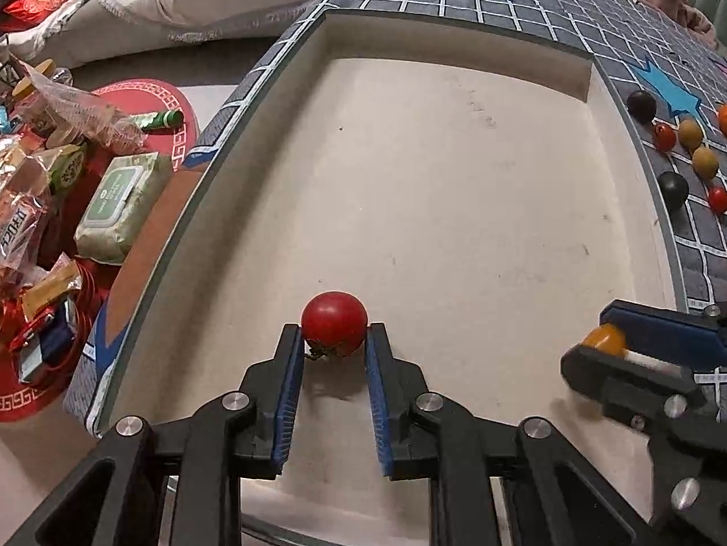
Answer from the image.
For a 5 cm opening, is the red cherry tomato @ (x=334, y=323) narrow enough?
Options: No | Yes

Yes

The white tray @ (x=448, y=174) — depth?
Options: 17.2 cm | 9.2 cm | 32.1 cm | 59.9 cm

17.2 cm

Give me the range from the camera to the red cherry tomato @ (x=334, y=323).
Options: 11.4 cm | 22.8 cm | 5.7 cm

11.4 cm

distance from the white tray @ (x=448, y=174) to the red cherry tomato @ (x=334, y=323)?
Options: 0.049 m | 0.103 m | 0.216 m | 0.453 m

0.103 m

